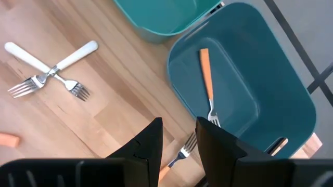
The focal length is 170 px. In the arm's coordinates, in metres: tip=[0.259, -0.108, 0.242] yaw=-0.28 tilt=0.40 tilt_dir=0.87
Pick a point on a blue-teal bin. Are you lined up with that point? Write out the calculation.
Blue-teal bin: at (291, 104)
Spot straight below the gripper: (149, 103)
Gap right in the image ~ 0.269 m
Gap up in the image ~ 0.001 m
Image right, in the arm's axes = (cos(yaw), sin(yaw)) = (cos(-0.28), sin(-0.28)) = (0.961, -0.276)
Image up, in the arm's axes = (-sin(yaw), cos(yaw)) = (0.276, 0.961)
Move = gap right * image right + gap up * image up = 0.269 * (0.961, -0.276) + 0.001 * (0.276, 0.961) = (0.259, -0.073) m
Target = tip + move = (0.259, -0.108) + (0.259, -0.073) = (0.518, -0.181) m
Length of the move = sqrt(0.259**2 + (-0.073)**2) = 0.269 m
Lined up (within 0.02 m)? 0.269 >= 0.02, so no
